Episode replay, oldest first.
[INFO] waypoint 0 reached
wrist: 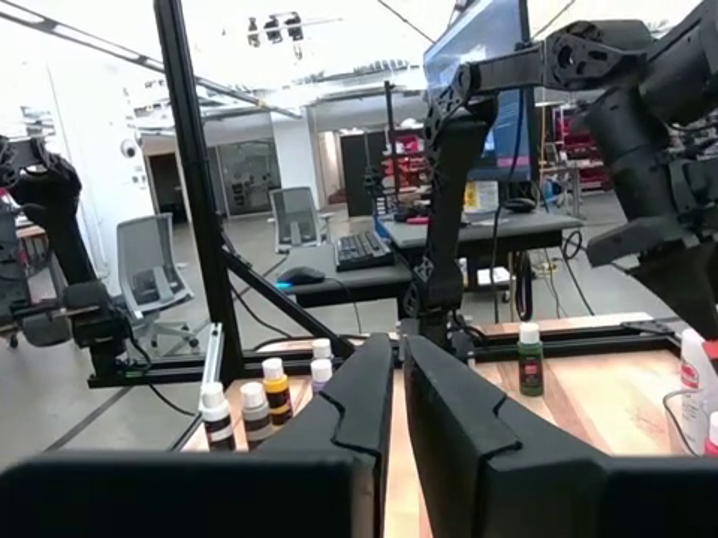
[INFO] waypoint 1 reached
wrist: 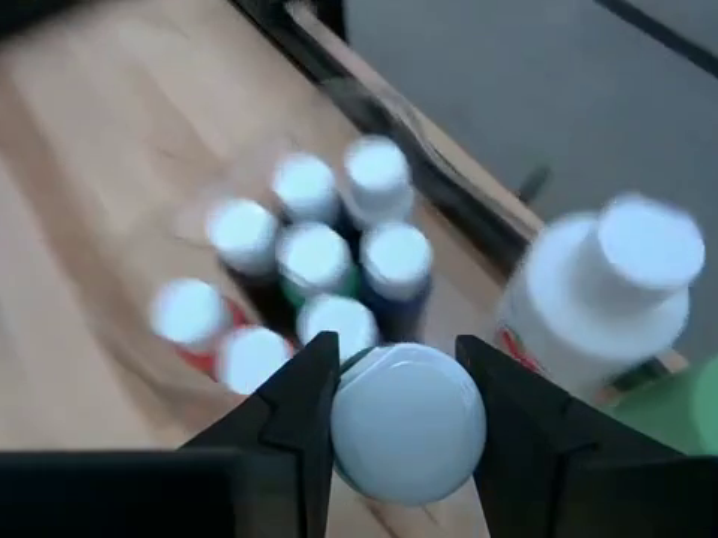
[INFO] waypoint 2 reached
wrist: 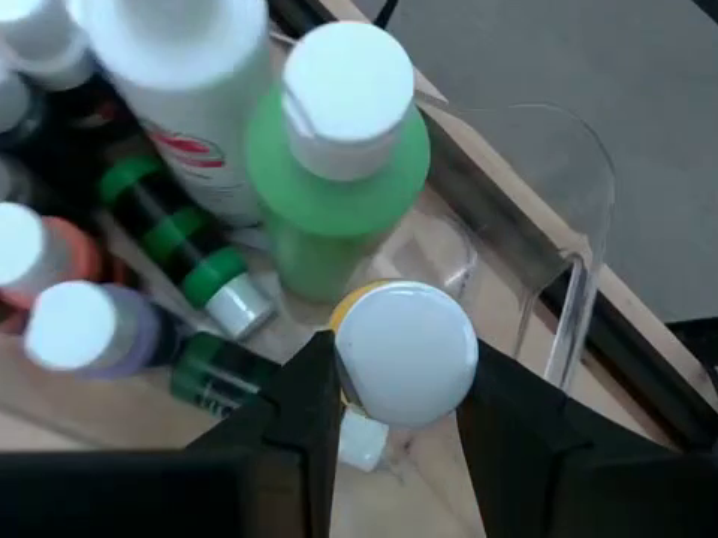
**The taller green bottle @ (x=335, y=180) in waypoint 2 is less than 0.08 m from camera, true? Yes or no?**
No

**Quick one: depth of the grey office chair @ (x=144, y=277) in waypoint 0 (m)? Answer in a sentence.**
Looking through the camera, the grey office chair @ (x=144, y=277) in waypoint 0 is about 3.33 m away.

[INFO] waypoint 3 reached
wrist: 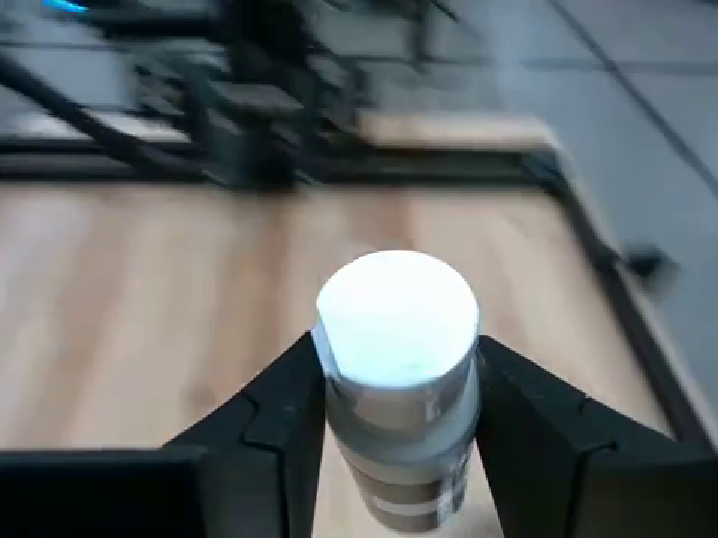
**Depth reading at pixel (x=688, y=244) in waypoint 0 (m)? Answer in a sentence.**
The distance from the camera to pixel (x=688, y=244) in waypoint 0 is 0.36 m.

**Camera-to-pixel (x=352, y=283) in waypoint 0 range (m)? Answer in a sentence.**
From the lens, pixel (x=352, y=283) in waypoint 0 is about 1.22 m away.

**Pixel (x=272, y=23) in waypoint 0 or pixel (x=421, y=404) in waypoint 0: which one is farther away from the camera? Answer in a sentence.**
Between pixel (x=272, y=23) in waypoint 0 and pixel (x=421, y=404) in waypoint 0, the greater distance from the camera belongs to pixel (x=272, y=23) in waypoint 0.

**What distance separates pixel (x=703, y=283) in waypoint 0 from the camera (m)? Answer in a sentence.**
Seen from the camera, pixel (x=703, y=283) in waypoint 0 lies at a depth of 0.37 m.

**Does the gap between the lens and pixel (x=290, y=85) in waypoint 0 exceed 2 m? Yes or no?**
Yes

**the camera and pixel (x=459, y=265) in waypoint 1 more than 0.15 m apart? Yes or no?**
Yes

